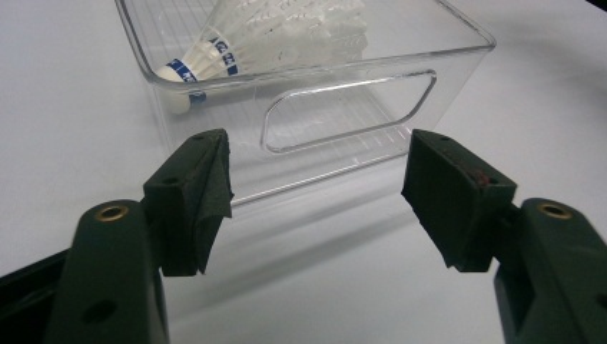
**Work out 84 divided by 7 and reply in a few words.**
It is 12

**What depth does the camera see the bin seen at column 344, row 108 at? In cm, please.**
21.5

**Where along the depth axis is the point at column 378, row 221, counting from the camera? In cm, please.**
16.4

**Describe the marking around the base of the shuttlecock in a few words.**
A blue band with white lettering

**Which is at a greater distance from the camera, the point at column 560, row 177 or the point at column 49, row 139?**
point at column 560, row 177

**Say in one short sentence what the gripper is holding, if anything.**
The gripper isn't holding anything; its jaws are open.

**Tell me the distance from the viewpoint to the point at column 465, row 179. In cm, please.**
7.8

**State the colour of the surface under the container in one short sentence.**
The surface is white or pale grey.

